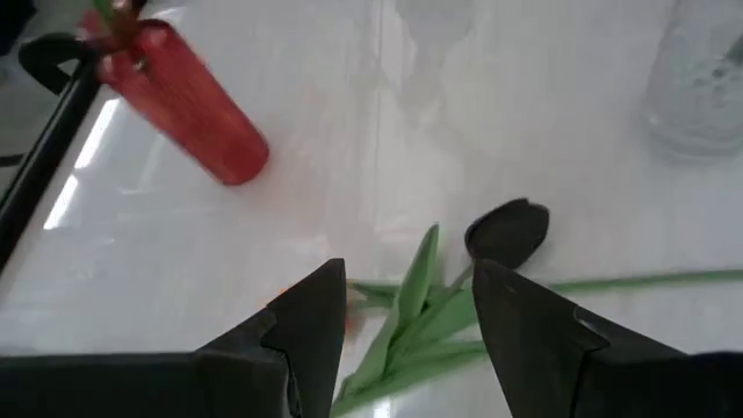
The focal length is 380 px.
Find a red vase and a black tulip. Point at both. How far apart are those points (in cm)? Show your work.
Red vase: at (156, 71), depth: about 21.1 cm
Black tulip: at (504, 237), depth: about 19.6 cm
Gap in the image plane: about 21.3 cm
Depth gap = 21.1 - 19.6 = 1.5 cm
Distance = sqrt(gap in the image plane^2 + depth gap^2) = sqrt(21.3^2 + 1.5^2) = 21.4 cm
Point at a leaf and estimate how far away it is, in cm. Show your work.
Position in the image: (406, 308)
Edges: (357, 390), (437, 247)
Span in pixels = sqrt((437 - 357)^2 + (390 - 247)^2) = 164 px
Physical span: about 9.3 cm
Distance = focal length * physical span / span in pixels = 380 * 9.3 / 164 = 21.5 cm
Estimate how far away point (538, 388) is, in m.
0.072
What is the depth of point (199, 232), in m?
0.291
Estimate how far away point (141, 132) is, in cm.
36.6
